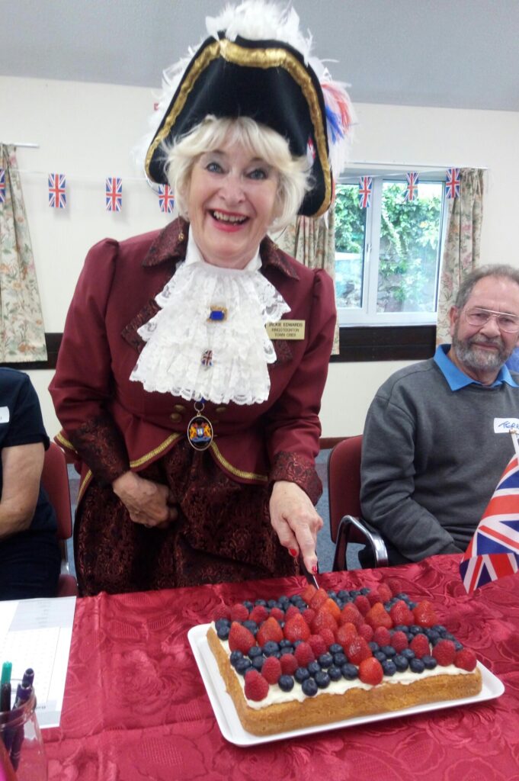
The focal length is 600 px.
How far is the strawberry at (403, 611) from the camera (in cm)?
113.5
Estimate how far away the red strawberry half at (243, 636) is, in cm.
104.1
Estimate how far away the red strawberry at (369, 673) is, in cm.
97.7
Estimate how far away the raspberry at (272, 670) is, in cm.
98.0
